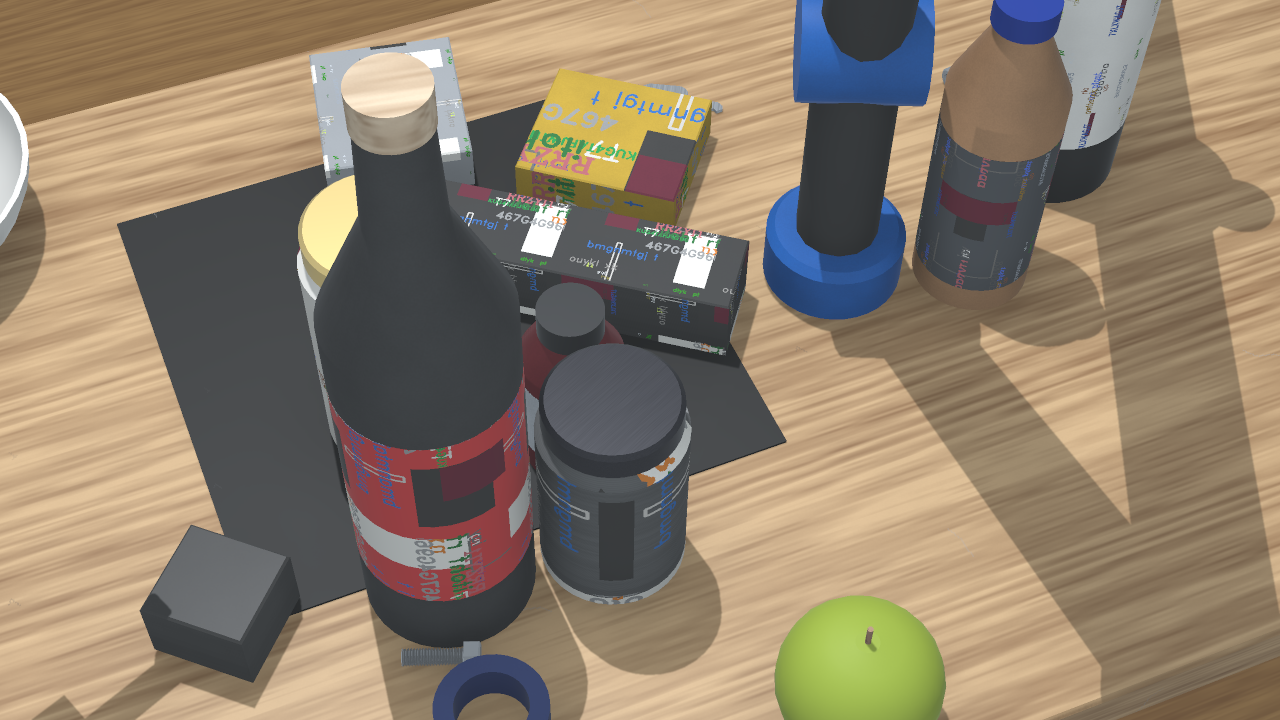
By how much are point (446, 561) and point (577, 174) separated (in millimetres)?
265

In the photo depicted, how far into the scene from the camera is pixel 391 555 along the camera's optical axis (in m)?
0.779

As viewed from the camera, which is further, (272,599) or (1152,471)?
(1152,471)

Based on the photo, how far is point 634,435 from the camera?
76.2 centimetres

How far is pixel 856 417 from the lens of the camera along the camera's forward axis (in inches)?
35.87

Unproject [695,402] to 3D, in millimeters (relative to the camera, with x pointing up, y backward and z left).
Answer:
(-20, -914, -26)

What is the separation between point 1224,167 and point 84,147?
23.76 inches

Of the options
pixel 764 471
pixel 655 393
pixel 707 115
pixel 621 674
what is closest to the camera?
pixel 655 393

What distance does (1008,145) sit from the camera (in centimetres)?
86.0

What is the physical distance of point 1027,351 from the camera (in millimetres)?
936

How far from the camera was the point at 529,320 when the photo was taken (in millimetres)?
943

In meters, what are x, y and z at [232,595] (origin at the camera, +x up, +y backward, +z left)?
(-0.099, -0.806, 0.172)

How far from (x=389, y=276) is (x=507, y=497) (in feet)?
0.449

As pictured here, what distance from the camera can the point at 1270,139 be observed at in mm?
1026

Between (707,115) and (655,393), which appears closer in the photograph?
(655,393)

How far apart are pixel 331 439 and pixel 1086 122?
40.1cm

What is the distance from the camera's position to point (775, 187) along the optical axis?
1001mm
